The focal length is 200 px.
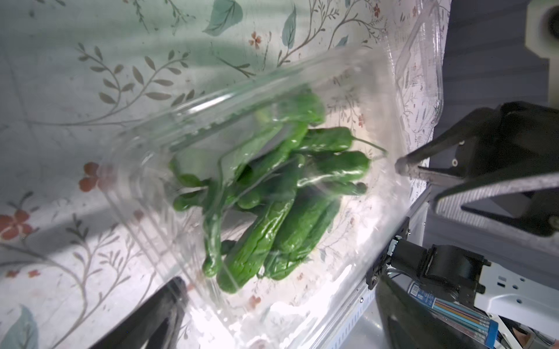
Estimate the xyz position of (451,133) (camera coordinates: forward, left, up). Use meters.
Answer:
(0.161, -0.142, 0.031)

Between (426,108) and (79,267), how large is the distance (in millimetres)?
586

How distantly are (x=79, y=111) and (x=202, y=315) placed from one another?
0.524ft

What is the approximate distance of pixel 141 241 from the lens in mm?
124

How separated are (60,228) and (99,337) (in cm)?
7.0

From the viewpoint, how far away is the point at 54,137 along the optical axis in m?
0.093

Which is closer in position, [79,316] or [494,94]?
[79,316]

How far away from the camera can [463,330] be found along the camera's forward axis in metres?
0.549

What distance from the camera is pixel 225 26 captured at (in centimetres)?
13.3

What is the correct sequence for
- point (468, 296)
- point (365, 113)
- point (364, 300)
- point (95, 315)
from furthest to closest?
point (364, 300) > point (468, 296) > point (365, 113) > point (95, 315)

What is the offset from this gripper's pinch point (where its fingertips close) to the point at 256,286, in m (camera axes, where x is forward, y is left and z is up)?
(0.104, 0.023, -0.056)

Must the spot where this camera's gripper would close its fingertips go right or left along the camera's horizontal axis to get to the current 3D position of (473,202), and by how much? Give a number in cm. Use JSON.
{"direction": "right", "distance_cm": 12.7}

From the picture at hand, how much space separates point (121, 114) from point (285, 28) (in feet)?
0.448

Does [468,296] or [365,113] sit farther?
[468,296]

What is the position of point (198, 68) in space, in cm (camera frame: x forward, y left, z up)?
(12.7, 5.2, 6.5)

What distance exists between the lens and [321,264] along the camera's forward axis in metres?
0.274

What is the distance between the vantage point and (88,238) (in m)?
0.107

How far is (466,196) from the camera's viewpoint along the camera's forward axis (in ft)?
0.400

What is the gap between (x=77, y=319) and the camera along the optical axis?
0.363ft

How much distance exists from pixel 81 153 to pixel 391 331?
16.6 centimetres

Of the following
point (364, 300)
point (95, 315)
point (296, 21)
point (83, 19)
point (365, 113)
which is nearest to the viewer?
point (83, 19)

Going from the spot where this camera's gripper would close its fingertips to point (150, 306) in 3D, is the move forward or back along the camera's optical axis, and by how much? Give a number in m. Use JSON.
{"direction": "back", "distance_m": 0.022}

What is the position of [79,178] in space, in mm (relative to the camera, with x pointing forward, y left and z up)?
(101, 103, -2)

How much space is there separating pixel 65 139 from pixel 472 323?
0.889 m

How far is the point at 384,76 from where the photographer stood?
28.8 cm

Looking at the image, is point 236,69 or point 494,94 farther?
point 494,94

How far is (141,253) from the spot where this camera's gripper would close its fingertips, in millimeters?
94
